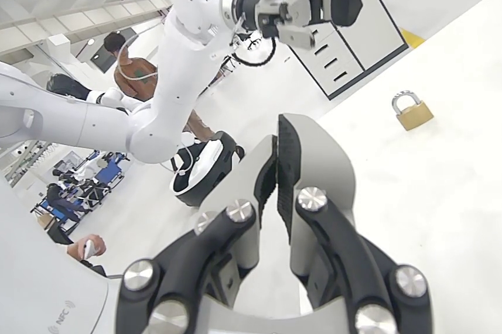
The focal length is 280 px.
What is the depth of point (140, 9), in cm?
602.3
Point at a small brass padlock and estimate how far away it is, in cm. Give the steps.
Position in the image: (417, 114)
Opposite edges: (397, 116), (422, 101)
Size in the image = √((422 − 397)² + (116 − 101)²) = 29 px
True size ≈ 4.0 cm
Depth = focal length × true size / size in the image = 280 × 4.0 / 29 = 38.6 cm
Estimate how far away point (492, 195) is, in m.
0.27
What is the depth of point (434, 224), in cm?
29.5
